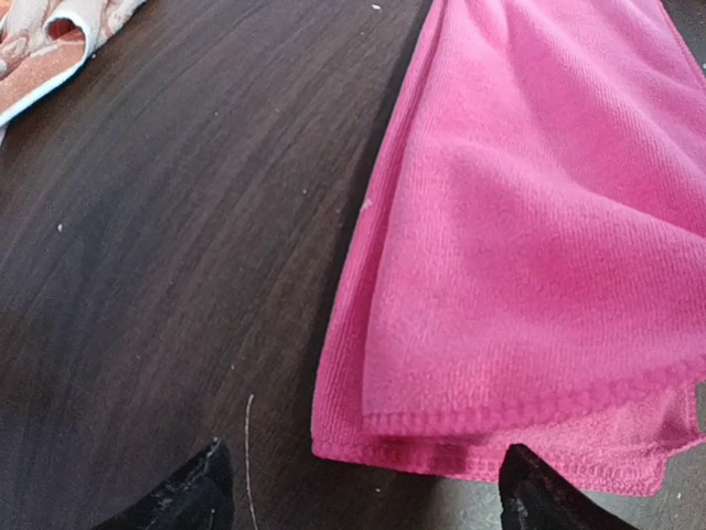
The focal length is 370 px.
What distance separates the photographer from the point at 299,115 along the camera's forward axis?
0.149 metres

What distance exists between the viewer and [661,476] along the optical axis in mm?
101

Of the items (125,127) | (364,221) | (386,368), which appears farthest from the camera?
(125,127)

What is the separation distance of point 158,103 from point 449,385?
17.9cm

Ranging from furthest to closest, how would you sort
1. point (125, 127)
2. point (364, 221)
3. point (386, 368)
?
point (125, 127) > point (364, 221) > point (386, 368)

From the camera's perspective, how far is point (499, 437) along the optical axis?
0.351ft

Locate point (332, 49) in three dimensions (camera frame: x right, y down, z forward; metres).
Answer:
(-0.015, -0.112, 0.160)

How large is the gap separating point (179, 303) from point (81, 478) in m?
0.091

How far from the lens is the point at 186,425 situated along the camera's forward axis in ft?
0.383

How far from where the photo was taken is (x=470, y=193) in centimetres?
11.1

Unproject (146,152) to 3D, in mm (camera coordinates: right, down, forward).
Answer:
(-100, -57, 145)

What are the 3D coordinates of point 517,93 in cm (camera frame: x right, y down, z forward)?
(6.5, -7.6, 13.3)

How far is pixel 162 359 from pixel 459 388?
4.14 inches

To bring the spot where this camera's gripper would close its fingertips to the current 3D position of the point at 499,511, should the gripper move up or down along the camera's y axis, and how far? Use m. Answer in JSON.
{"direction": "down", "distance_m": 0.033}

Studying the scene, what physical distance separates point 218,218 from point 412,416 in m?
0.102

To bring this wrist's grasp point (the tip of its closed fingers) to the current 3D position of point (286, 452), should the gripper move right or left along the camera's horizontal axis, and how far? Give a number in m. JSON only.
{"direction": "left", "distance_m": 0.027}

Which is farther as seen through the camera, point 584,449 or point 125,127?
point 125,127

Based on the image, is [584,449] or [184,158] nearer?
[584,449]

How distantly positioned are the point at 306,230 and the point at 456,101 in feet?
0.252

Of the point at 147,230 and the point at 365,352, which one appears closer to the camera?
the point at 365,352

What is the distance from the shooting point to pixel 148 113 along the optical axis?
151mm

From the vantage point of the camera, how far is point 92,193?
0.140m

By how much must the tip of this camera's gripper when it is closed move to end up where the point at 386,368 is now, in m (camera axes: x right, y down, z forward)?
(0.005, -0.028, 0.004)

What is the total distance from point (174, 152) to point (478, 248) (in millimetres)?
132

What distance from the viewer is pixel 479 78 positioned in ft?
0.441

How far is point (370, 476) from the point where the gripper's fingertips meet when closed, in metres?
0.026

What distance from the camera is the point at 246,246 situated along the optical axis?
13.4cm
